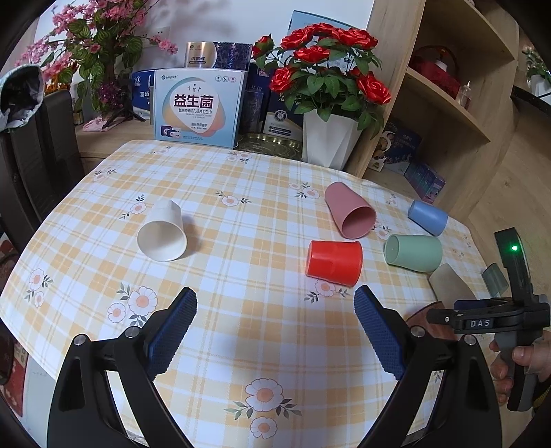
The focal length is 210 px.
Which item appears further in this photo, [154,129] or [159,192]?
[154,129]

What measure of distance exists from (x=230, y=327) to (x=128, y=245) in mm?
187

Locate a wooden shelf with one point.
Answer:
[448, 103]

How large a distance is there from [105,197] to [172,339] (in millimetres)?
378

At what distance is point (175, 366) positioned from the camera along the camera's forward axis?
6.55 inches

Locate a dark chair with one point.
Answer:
[34,155]

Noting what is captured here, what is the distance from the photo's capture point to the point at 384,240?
0.39m

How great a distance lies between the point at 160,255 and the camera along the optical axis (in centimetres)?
25.2

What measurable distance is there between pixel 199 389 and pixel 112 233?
0.26 metres

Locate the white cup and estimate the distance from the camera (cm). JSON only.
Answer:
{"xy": [162, 231], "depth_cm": 24.5}

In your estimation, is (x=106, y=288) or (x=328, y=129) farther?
(x=328, y=129)

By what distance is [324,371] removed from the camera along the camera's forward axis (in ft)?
0.64

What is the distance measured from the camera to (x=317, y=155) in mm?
532

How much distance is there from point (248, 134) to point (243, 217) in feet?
1.49

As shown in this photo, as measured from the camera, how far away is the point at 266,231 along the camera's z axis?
1.104ft

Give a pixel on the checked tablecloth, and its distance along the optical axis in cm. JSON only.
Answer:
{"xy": [241, 214], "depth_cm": 35.3}

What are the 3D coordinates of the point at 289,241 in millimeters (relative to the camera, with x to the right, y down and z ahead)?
(23, 20, 330)

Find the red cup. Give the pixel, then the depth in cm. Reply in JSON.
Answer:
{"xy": [334, 258], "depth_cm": 25.5}

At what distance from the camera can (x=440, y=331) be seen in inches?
7.75

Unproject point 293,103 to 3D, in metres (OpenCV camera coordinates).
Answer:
(0.043, -0.279, 0.415)

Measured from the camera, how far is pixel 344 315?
10.02 inches

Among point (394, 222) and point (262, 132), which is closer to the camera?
point (394, 222)
